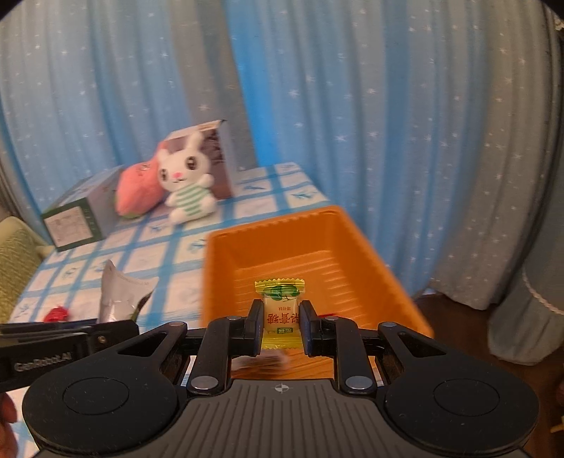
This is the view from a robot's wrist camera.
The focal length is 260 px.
> Figure out whether the surface at [312, 157] or the orange tray at [347, 258] is nearer the camera.
the orange tray at [347, 258]
> Estimate depth: the surface at [471, 340]. Answer in m.
0.931 m
> What is the distance between the camera and the surface at [201, 189]? Answer in m.
0.534 m
> Of the surface at [74, 166] and the surface at [259, 243], which sits deeper in the scene?
the surface at [74, 166]
> What's the depth of the surface at [65, 351] in this frame? Answer in m.
0.084 m
> The surface at [442, 350] — depth? Answer in m.
0.065 m
